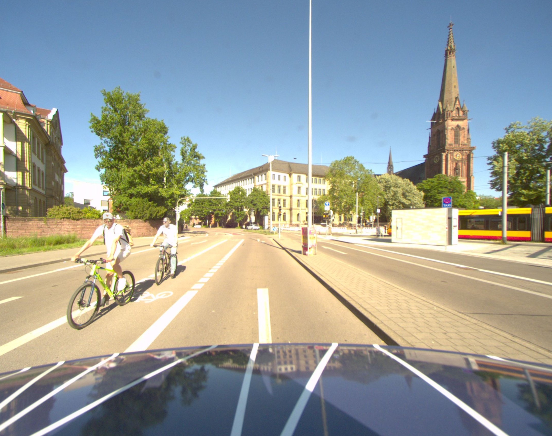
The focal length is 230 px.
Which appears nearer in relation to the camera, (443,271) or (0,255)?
(443,271)

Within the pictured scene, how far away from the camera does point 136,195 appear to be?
34.2 metres

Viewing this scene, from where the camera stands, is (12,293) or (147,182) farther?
(147,182)

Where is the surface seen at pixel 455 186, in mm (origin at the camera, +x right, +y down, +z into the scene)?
(57997, -9995, 82007)

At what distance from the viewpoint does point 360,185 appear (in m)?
63.6

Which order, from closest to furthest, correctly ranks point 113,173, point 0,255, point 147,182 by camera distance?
point 0,255, point 147,182, point 113,173

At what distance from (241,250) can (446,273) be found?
10.5m

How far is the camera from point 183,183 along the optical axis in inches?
1356

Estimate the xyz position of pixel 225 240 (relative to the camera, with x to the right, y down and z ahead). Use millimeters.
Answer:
(-5368, 2422, 23917)

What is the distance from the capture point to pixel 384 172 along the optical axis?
71.7 metres

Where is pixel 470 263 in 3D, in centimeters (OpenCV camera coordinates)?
(837, 201, 1086)

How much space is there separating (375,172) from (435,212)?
51.7 meters

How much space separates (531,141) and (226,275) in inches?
2319

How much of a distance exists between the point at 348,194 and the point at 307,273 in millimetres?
59501

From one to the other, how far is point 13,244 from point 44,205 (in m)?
32.2

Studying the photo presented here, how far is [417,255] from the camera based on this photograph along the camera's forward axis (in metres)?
13.1

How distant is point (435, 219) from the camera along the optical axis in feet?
60.0

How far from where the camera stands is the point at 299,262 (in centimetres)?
943

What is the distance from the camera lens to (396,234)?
66.8 ft

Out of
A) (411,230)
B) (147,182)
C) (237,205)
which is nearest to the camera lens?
(411,230)

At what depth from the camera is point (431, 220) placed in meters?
18.5

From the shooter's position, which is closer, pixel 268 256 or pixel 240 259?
pixel 240 259

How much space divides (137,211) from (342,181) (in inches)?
2084
